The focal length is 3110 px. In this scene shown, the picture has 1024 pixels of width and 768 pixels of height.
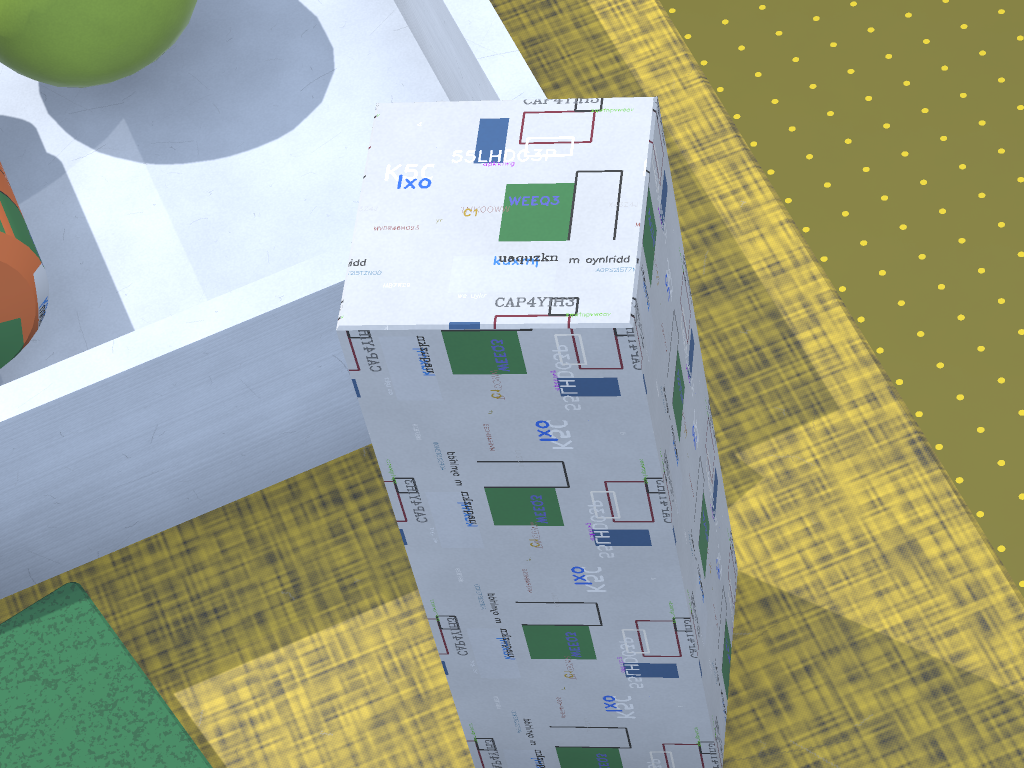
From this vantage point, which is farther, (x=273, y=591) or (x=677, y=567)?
(x=273, y=591)

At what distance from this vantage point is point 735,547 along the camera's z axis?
0.90 meters

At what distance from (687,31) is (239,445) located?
39.48 inches

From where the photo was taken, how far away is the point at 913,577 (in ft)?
2.91

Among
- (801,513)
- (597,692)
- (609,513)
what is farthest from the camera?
(801,513)

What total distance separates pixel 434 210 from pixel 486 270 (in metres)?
0.02

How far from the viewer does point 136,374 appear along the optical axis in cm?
88.2

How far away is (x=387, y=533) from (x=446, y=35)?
16.1 cm

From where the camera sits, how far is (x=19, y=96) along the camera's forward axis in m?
1.05

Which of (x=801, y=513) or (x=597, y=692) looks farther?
(x=801, y=513)

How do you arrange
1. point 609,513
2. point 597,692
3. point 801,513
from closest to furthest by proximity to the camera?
point 609,513, point 597,692, point 801,513

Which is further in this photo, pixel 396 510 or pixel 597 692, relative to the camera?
pixel 597 692

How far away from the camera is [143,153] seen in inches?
40.49

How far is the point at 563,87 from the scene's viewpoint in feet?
3.35

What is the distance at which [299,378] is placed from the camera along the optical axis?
0.91 meters

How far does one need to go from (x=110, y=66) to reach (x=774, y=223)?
22.5 cm

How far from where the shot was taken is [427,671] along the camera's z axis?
892 mm

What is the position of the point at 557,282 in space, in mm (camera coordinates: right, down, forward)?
(10, -23, 706)

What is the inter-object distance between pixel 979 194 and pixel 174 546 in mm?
926

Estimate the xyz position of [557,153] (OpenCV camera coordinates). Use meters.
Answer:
(0.011, -0.054, 0.730)

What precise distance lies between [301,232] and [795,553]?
204mm

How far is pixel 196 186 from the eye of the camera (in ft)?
3.33

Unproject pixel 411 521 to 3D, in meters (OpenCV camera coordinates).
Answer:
(-0.025, 0.034, 0.768)
